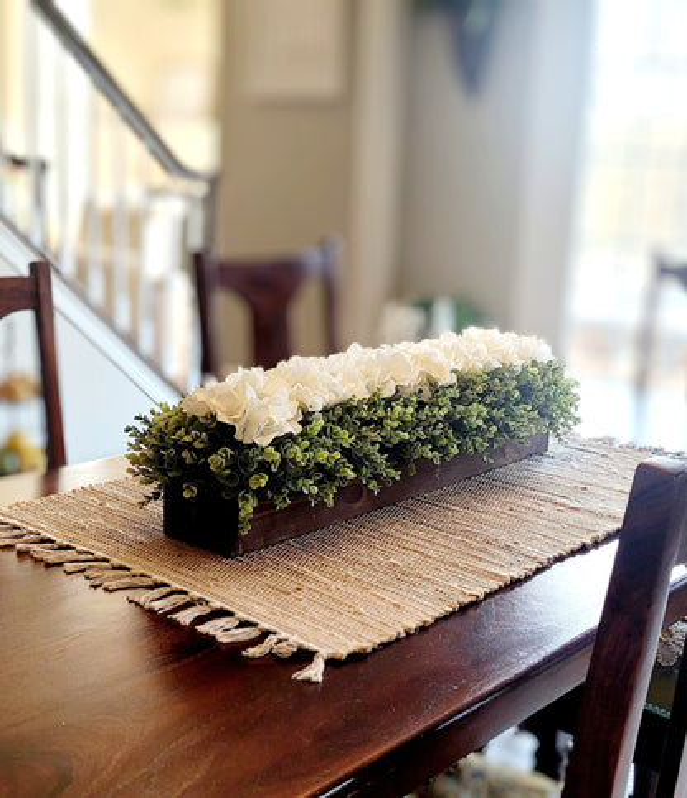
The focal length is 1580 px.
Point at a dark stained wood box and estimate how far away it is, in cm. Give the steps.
Pixel: (316, 516)
Edge pixels: (170, 536), (547, 446)
Span in pixels = sqrt((547 - 170)^2 + (536 - 446)^2) = 388 px
Physical span ≈ 47.1 cm
Distance = focal length * physical span / span in pixels = 1580 * 47.1 / 388 = 191.8 cm
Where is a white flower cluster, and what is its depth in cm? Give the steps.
Pixel: (354, 377)
Edge pixels: (189, 413), (542, 341)
Span in pixels = sqrt((542 - 189)^2 + (413 - 341)^2) = 360 px
Physical span ≈ 45.8 cm
Distance = focal length * physical span / span in pixels = 1580 * 45.8 / 360 = 201.0 cm
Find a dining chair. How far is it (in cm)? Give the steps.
Pixel: (265, 298)
Edge pixels: (200, 323), (339, 270)
Span in pixels = sqrt((339 - 200)^2 + (323 - 270)^2) = 149 px
Physical span ≈ 31.8 cm
Distance = focal length * physical span / span in pixels = 1580 * 31.8 / 149 = 337.2 cm
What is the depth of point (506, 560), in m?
1.91
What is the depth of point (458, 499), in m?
2.11
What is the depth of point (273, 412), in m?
1.85
